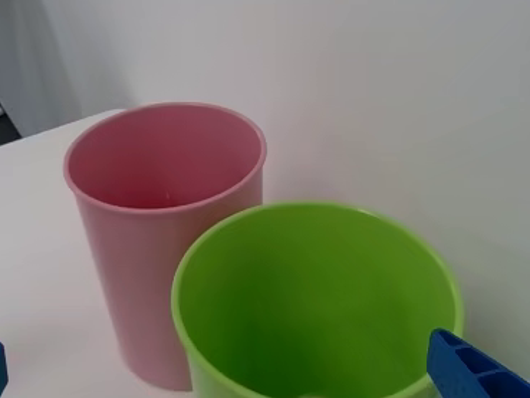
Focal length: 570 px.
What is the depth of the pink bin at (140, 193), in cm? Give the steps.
Real span ≈ 20.7 cm
Opposite edges: (111, 316), (191, 104)
Span in pixels = √((191 − 111)² + (316 − 104)²) = 227 px
Depth = focal length × real span ÷ span in pixels = 570 × 20.7 ÷ 227 = 52.0 cm
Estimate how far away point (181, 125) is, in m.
0.54
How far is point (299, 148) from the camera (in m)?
0.60
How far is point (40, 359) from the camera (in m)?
0.57
